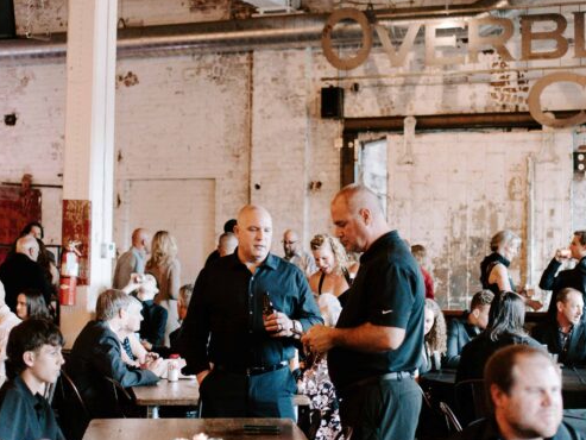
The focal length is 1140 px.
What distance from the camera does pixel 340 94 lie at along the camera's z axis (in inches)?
481

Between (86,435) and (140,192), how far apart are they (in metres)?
8.60

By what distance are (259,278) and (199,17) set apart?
777 cm

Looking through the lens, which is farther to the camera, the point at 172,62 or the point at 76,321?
the point at 172,62

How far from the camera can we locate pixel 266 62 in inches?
494

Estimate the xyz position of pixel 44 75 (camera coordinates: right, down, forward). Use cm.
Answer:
(-294, -171, 1352)

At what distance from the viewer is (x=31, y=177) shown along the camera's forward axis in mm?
13597

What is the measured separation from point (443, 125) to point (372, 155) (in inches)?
33.2

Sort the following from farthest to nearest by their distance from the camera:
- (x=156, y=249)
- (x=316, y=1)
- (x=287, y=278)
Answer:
1. (x=316, y=1)
2. (x=156, y=249)
3. (x=287, y=278)

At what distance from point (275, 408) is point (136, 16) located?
8490 mm

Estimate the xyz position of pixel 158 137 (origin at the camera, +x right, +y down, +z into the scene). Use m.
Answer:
(-1.53, -0.94, 13.04)

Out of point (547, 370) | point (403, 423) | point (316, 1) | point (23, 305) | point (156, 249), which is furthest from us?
point (316, 1)

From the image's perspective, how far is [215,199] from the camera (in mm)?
12790

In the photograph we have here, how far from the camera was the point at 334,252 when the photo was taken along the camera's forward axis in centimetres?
841

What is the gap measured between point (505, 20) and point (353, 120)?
2.15 m

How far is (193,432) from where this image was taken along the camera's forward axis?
15.7ft

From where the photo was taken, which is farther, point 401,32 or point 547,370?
point 401,32

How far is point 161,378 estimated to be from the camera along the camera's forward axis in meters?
7.08

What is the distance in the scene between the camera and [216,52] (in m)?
12.7

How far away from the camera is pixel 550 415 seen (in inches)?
122

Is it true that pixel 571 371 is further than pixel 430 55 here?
No

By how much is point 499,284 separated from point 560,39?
2.68 m

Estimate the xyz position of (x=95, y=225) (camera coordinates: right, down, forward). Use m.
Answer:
(-1.55, 0.04, 8.97)
